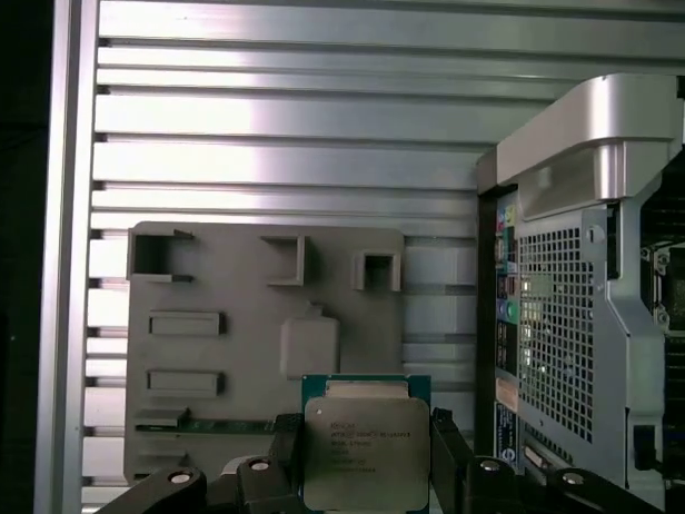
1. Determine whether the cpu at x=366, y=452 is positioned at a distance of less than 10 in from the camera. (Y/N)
Y.
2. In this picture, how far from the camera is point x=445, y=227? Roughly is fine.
It's 14 in away.
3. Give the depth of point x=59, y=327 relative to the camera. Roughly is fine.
Depth: 14 in.
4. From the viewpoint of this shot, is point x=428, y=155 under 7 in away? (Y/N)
N.
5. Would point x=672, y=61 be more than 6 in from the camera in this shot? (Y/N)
Y.
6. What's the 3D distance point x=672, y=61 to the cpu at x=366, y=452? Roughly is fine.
I get 17 in.
